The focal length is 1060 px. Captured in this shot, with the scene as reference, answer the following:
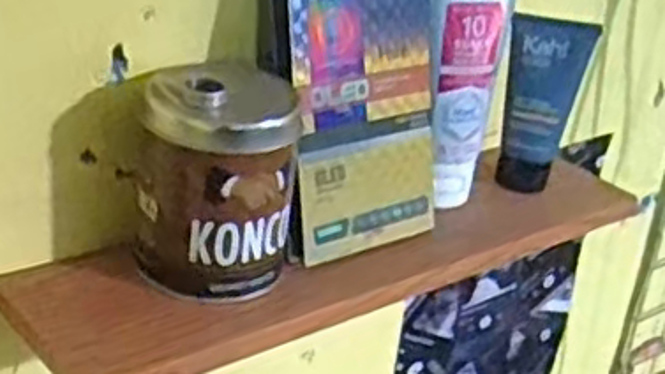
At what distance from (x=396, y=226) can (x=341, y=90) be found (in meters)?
0.084

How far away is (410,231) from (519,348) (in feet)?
1.061

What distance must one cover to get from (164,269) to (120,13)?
0.122m

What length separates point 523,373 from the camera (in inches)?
34.80

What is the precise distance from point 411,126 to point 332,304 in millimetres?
108

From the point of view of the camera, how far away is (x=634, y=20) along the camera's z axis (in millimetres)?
783

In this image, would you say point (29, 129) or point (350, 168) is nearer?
point (29, 129)

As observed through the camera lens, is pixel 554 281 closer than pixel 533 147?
No

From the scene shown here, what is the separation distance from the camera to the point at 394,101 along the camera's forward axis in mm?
562

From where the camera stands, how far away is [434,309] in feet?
2.485

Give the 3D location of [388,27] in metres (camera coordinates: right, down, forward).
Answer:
(0.029, -0.083, 0.552)

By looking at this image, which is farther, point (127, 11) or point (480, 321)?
point (480, 321)

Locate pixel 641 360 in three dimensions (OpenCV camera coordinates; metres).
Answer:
(0.294, 0.166, 1.022)

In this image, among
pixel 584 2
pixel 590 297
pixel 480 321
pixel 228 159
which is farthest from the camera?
pixel 590 297

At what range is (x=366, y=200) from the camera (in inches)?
21.92

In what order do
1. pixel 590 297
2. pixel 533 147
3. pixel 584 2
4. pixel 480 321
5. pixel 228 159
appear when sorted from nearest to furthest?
pixel 228 159, pixel 533 147, pixel 584 2, pixel 480 321, pixel 590 297

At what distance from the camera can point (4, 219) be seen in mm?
491

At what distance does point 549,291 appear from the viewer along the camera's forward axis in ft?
2.819

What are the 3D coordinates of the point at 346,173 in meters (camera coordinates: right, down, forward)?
(0.007, -0.007, 0.549)

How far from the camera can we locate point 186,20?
0.514m

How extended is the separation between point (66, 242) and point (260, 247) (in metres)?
0.101

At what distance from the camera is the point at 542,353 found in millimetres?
896

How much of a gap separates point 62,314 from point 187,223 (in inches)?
2.80
